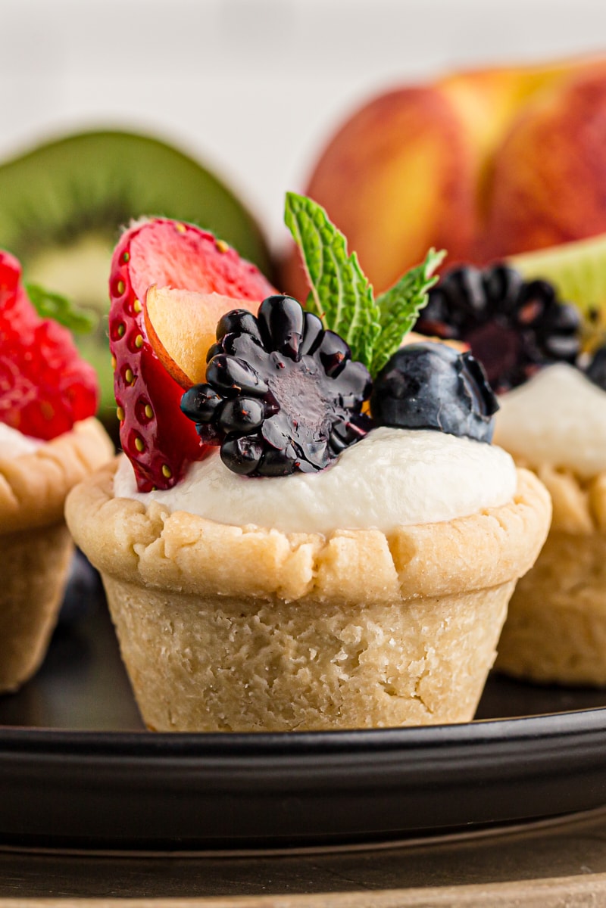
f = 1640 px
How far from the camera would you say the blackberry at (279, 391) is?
6.5 inches.
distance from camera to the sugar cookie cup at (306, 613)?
6.5 inches.
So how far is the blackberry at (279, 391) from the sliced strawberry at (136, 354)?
0.6 inches.
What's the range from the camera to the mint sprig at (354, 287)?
6.9 inches.
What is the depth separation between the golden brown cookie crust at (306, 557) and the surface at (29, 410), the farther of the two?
1.5 inches.
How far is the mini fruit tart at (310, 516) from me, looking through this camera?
6.5 inches.
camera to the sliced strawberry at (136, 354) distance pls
6.6 inches.
